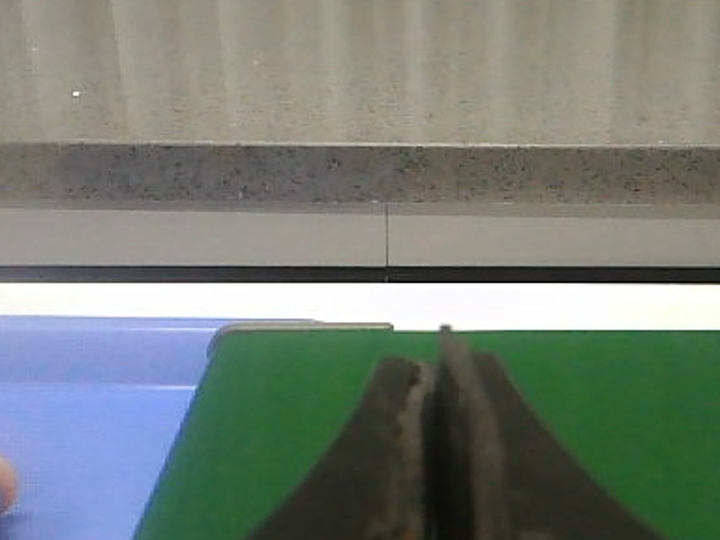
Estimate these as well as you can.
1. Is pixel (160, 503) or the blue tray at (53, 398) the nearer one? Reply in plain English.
Should be pixel (160, 503).
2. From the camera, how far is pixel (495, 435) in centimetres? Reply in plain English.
The camera is 9.6 centimeters from pixel (495, 435).
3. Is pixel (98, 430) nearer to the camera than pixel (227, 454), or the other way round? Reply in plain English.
Pixel (227, 454), I think.
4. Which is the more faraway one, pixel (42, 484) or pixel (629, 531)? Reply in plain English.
Looks like pixel (42, 484).
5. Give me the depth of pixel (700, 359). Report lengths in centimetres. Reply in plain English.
Depth: 37.3 centimeters.
